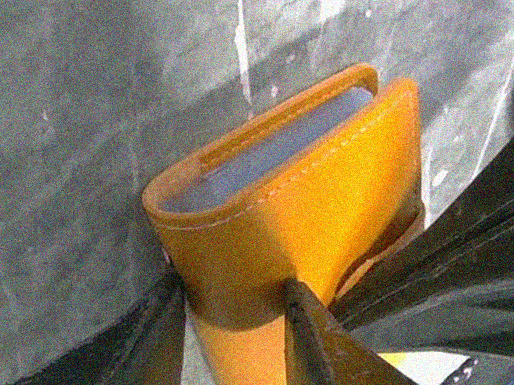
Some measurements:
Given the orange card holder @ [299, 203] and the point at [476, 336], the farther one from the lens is the point at [476, 336].
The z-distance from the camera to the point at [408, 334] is 6.1 inches.
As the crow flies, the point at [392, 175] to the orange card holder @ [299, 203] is 1.2 inches.
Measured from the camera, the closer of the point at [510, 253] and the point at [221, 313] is the point at [510, 253].
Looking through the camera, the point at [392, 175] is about 6.0 inches away.
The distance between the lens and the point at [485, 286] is 5.0 inches.
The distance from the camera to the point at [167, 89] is 5.2 inches.
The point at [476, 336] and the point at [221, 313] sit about 2.7 inches from each other.
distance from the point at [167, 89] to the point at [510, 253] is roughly 3.2 inches
